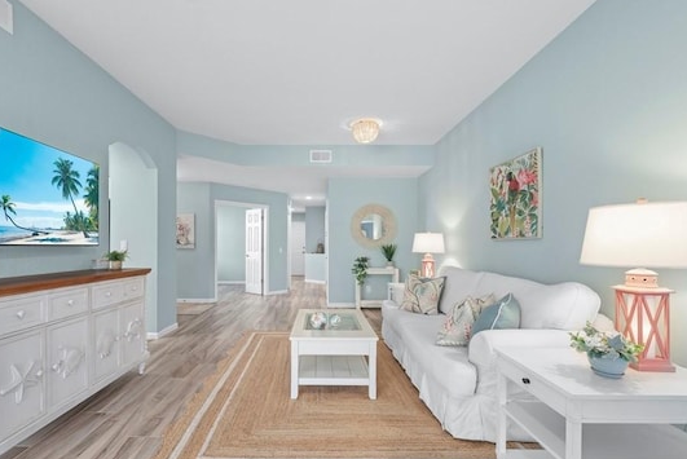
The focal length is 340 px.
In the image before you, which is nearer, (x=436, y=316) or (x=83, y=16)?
(x=83, y=16)

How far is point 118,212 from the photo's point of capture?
3963 millimetres

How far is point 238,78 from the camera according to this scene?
10.1ft

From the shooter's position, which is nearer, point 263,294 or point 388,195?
point 388,195

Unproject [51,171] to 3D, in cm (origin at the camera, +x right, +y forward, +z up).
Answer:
(-199, 216, 39)

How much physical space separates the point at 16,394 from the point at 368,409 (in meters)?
2.06

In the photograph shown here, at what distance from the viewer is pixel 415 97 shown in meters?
3.63

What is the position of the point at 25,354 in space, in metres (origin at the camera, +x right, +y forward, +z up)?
(-1.66, 1.60, -0.65)

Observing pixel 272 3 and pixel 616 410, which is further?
pixel 272 3

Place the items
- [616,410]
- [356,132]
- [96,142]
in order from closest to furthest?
1. [616,410]
2. [96,142]
3. [356,132]

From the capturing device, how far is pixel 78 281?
199 cm

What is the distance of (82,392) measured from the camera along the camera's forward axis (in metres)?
2.01

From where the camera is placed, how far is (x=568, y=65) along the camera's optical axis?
2.54m

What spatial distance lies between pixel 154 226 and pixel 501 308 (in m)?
3.69

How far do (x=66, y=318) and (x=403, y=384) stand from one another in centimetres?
249

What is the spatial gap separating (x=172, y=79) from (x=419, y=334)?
314 cm

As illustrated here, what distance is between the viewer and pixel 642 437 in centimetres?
149

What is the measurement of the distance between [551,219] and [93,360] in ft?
11.3

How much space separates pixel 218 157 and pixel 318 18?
10.0 feet

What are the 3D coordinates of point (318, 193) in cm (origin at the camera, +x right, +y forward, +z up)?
(-61, 796, 83)

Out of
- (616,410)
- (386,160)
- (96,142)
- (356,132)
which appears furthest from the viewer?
(386,160)

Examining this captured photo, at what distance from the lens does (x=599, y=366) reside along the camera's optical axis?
143cm

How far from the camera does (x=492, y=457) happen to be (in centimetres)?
191
